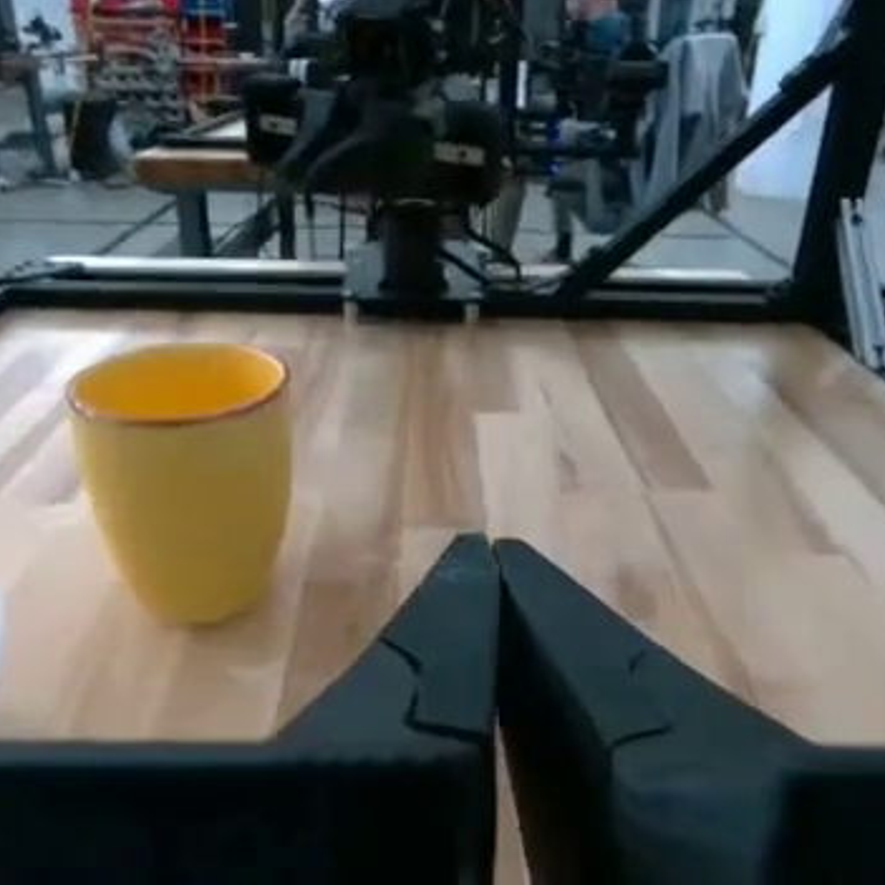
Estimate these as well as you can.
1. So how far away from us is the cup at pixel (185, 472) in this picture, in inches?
Roughly 11.9 in from the viewpoint.
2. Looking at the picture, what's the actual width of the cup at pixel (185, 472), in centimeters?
Probably around 8.0 cm.
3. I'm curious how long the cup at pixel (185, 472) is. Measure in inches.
around 4.7 in
